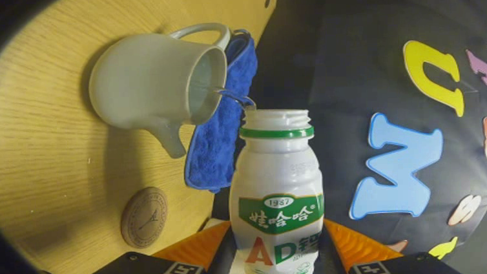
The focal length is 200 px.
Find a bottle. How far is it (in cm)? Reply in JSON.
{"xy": [276, 192], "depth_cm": 9.7}
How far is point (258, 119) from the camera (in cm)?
9.7
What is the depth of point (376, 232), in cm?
49.2
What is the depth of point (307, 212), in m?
0.10
